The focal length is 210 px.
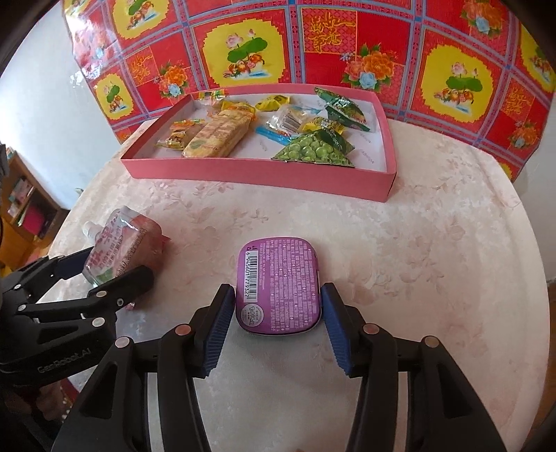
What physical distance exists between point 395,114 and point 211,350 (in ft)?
1.076

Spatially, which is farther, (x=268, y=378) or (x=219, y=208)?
(x=219, y=208)

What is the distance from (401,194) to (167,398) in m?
0.201

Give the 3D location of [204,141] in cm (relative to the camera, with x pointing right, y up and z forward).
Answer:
(-7.3, 9.0, 18.8)

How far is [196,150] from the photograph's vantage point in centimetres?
18.4

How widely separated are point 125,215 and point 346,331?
16.6cm

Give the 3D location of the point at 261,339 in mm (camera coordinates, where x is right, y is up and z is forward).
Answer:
(-10, -63, 115)

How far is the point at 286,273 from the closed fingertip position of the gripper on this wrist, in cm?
1.8

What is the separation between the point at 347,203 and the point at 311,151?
50 mm

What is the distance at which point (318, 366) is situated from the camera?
10.3 centimetres

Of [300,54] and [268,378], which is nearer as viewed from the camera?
[268,378]

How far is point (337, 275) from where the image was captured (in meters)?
0.132

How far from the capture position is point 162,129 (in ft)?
0.789

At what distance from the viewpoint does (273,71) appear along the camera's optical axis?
0.744ft

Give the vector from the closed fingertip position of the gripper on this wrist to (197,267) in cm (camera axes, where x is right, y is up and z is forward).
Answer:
(-5.9, 1.2, 1.4)

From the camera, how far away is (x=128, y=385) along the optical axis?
0.042 m

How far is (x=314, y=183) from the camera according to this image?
162mm

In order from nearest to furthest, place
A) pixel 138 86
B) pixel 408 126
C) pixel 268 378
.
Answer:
pixel 268 378 → pixel 408 126 → pixel 138 86

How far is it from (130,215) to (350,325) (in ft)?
0.528

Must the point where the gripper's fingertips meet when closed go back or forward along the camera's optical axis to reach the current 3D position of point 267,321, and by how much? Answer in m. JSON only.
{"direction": "back", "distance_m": 0.024}

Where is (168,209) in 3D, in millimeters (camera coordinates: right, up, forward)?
(-101, 21, 176)

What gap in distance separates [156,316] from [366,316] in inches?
5.52

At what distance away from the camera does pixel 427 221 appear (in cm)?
14.5

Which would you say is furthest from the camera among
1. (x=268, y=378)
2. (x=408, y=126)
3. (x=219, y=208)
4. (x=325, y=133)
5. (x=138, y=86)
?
(x=138, y=86)

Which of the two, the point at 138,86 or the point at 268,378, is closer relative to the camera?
the point at 268,378

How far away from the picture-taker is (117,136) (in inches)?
14.25

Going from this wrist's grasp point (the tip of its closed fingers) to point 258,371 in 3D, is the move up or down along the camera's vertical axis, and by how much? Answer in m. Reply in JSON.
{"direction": "down", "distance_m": 0.044}
